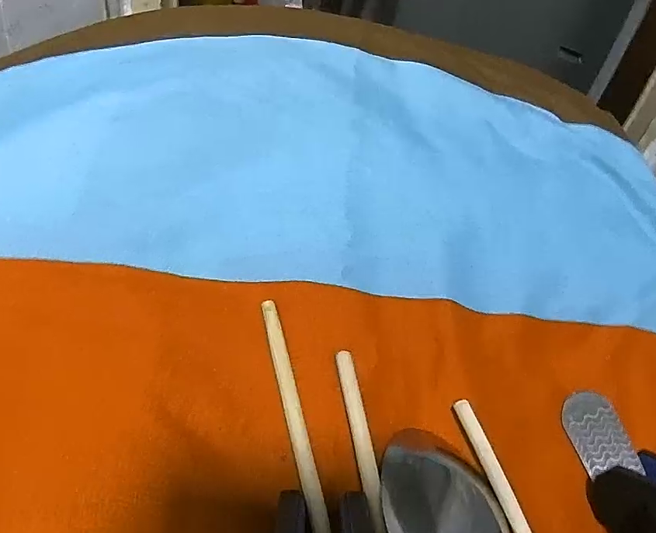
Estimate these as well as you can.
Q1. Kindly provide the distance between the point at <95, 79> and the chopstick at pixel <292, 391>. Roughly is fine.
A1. ~18 cm

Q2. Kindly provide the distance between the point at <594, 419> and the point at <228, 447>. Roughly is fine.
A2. ~12 cm

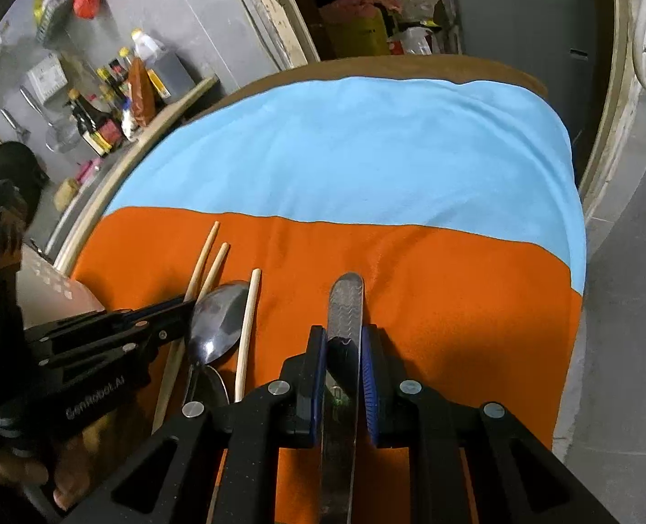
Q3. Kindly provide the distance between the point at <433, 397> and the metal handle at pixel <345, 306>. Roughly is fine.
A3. ~6 cm

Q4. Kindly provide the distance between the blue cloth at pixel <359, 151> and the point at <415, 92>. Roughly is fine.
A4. ~7 cm

